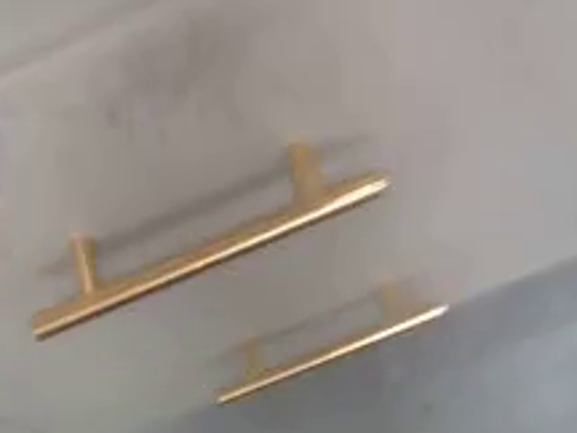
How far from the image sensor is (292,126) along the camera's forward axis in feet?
0.998

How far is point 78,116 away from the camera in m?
0.258

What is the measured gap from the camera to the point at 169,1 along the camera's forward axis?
22.9 cm

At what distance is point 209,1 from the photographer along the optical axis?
9.23 inches

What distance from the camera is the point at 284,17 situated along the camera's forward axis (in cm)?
25.1

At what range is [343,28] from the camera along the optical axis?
0.264m

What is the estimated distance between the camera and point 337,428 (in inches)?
30.50

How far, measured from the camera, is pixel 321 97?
295 millimetres

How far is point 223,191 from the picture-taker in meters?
0.331
